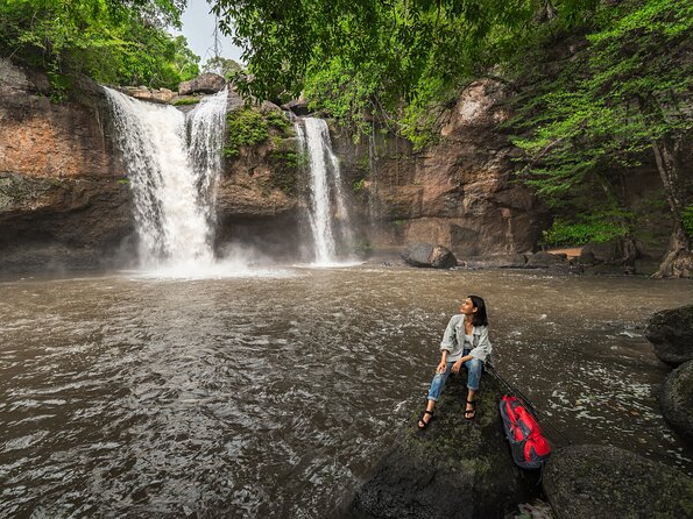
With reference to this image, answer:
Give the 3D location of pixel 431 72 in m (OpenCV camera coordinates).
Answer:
(1.35, -2.99, 5.61)

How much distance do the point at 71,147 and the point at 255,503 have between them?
18.9 metres

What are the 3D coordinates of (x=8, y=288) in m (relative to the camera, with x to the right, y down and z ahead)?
(-11.29, 0.95, 11.09)

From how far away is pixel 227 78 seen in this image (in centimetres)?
448

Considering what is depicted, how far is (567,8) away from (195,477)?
685cm

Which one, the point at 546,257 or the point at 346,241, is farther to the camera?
the point at 346,241

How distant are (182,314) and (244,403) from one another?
4.52 meters

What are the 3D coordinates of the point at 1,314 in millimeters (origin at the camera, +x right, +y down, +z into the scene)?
(-7904, 1266, 7595)

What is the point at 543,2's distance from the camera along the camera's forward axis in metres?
5.82

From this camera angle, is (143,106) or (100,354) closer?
(100,354)

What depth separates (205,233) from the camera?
743 inches

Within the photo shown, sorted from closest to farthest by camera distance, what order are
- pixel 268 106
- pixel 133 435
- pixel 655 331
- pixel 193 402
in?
pixel 133 435
pixel 193 402
pixel 655 331
pixel 268 106

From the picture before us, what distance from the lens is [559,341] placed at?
6394 mm

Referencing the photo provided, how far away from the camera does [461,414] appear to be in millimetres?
2999

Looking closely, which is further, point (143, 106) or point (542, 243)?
point (542, 243)

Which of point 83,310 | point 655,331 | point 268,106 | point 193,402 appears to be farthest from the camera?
point 268,106

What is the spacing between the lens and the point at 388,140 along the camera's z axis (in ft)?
73.3

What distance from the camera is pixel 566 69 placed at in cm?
1441

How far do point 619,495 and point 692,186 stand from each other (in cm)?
2066

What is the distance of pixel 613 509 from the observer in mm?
2355

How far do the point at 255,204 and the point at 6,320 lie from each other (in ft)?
45.4

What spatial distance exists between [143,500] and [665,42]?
16709mm

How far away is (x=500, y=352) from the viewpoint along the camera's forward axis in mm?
5816
